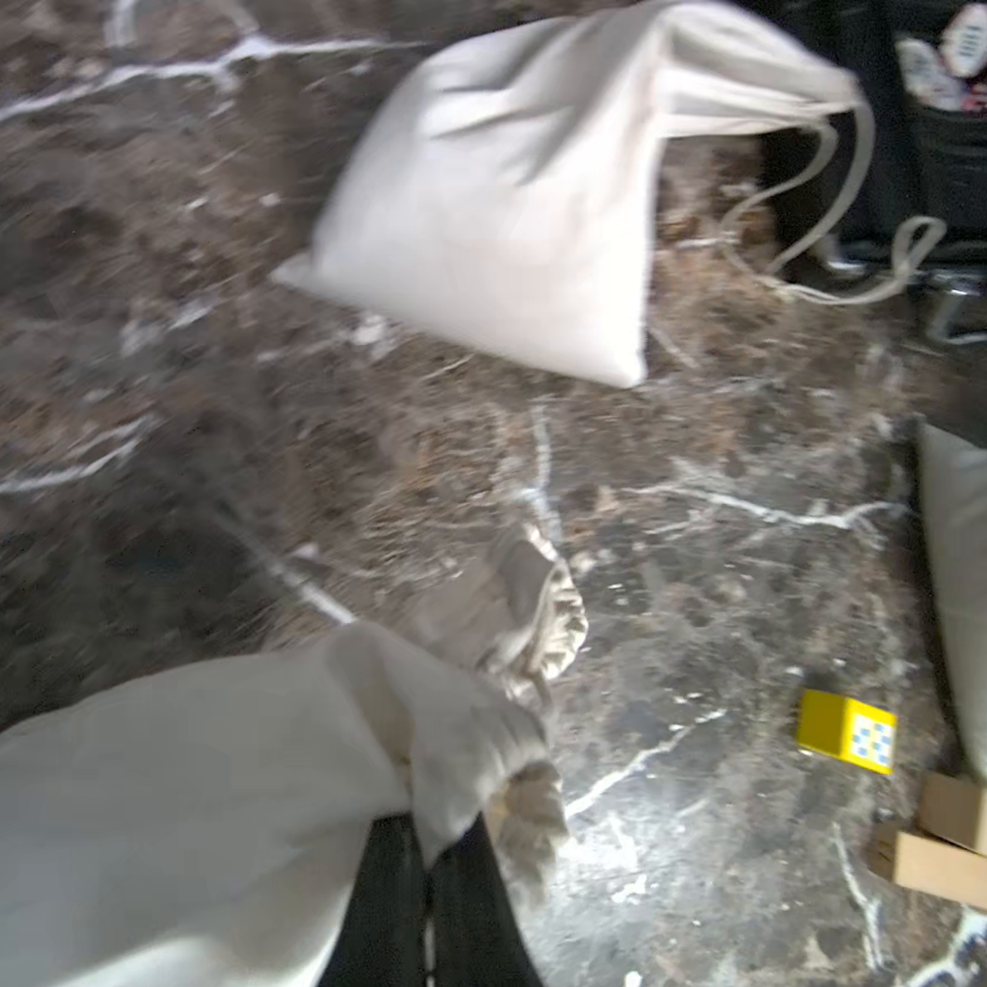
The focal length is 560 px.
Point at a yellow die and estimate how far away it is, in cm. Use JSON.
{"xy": [844, 730], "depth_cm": 28.1}
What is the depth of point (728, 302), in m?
0.342
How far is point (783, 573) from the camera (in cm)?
32.0
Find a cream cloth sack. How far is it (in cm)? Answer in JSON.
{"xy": [484, 225], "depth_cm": 21.3}
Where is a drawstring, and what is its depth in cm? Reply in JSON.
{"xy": [921, 233], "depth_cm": 31.9}
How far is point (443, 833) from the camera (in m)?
0.076
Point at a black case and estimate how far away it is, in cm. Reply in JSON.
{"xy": [954, 163], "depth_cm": 38.5}
